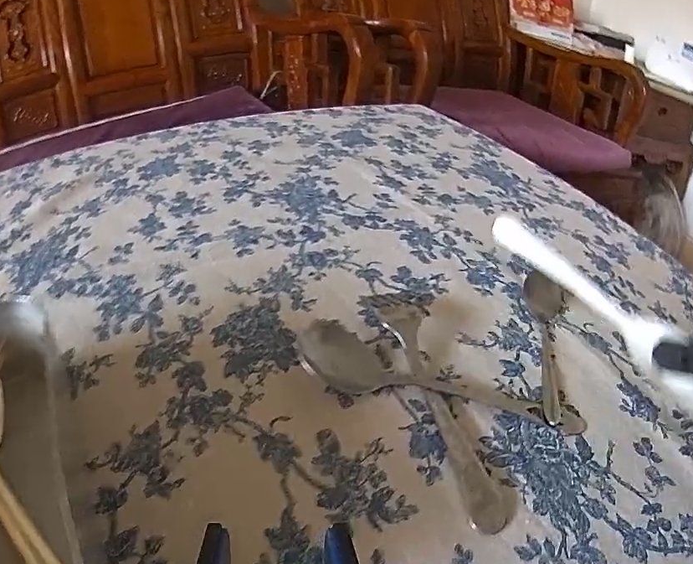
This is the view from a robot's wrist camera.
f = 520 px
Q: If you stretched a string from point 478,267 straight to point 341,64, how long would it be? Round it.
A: A straight line from point 478,267 to point 341,64 would be 67 centimeters long.
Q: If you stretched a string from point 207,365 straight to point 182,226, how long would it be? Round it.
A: A straight line from point 207,365 to point 182,226 would be 17 centimeters long.
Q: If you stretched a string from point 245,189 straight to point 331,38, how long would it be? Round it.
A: A straight line from point 245,189 to point 331,38 would be 57 centimeters long.
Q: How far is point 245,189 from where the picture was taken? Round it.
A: Measured from the camera, point 245,189 is 47 centimeters away.
